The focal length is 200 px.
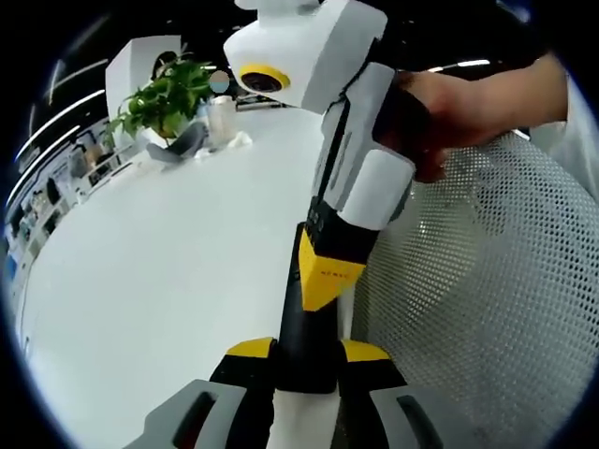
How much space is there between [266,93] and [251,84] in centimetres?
1.1

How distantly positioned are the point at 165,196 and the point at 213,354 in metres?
0.296

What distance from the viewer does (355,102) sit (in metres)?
0.066

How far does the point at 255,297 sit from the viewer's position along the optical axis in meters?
0.148

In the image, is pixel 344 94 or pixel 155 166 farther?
pixel 155 166

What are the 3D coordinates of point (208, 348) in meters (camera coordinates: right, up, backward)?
(-0.074, -0.078, -0.115)

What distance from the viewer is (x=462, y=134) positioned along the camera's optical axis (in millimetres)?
66

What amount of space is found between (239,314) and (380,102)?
155 millimetres

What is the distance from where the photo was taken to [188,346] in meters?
0.113

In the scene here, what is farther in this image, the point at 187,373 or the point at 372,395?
the point at 187,373

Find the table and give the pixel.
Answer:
[168, 281]

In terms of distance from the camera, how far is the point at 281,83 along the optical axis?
0.247ft

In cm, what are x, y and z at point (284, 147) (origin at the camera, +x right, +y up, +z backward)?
(-5.8, 21.6, -41.4)

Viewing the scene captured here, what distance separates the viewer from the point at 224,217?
0.224 metres

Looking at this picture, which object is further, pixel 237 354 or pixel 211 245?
pixel 211 245

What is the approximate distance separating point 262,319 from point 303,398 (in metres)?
0.065

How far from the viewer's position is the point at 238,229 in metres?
0.207

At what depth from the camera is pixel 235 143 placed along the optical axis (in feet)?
1.400
